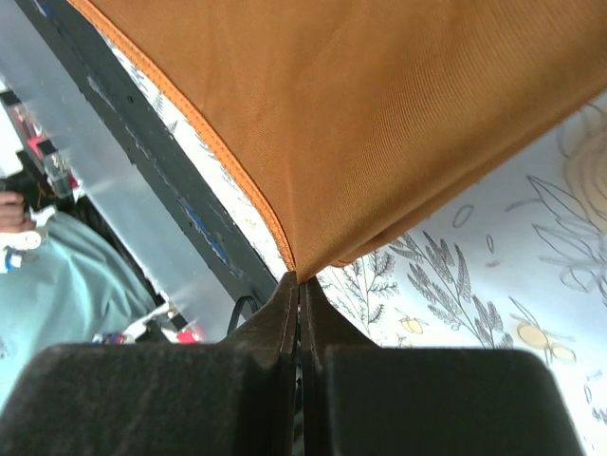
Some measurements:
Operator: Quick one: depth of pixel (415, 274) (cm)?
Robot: Approx. 17.0 cm
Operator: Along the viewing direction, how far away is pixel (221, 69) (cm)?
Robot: Approx. 15.8 cm
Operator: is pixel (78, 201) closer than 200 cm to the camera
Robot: Yep
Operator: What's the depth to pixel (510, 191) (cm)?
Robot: Approx. 11.6 cm
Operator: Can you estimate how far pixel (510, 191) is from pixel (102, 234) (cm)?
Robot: Approx. 104.3 cm
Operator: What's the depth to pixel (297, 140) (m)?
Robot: Approx. 0.145 m
